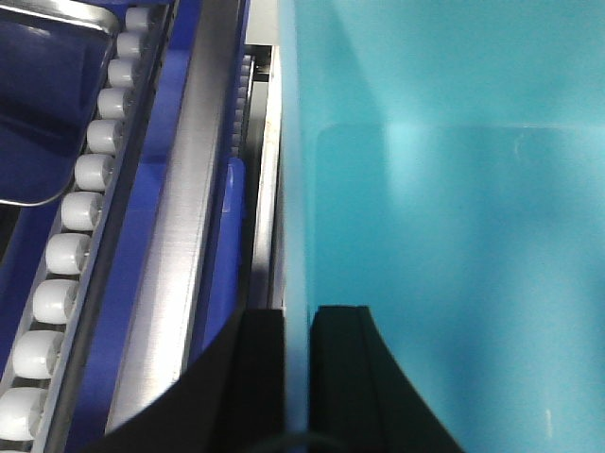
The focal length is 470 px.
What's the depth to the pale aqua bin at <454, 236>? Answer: 0.203m
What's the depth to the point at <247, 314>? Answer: 0.105m
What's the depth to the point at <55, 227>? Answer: 0.361m
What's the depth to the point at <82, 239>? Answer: 0.350m
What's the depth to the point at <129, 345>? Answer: 0.278m
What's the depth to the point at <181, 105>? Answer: 0.378m
